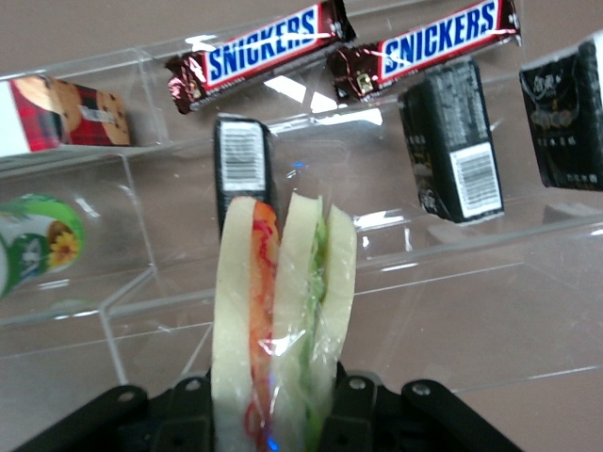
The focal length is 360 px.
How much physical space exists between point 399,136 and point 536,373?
0.839 ft

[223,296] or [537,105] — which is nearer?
[223,296]

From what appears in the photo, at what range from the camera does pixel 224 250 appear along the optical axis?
0.126m

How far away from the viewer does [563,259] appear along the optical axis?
314 mm

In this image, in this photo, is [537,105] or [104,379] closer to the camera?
[537,105]

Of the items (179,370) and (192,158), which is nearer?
(192,158)

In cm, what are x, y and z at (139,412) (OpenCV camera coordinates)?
(-4.7, 5.3, 10.1)

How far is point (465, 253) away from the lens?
31.7 cm

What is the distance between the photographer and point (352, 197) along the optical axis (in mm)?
310

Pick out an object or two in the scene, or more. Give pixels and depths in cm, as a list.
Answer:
- sandwich (281, 321): 11.8 cm

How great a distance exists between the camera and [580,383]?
0.337 meters

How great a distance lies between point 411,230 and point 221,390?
0.242 m

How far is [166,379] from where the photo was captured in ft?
1.088

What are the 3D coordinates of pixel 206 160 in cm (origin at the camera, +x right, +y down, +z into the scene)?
(-8.3, -5.5, 30.4)

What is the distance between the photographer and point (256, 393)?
0.354 ft

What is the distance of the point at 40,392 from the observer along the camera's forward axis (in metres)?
0.339

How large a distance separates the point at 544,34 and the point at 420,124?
0.657ft

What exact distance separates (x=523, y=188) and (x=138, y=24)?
345mm
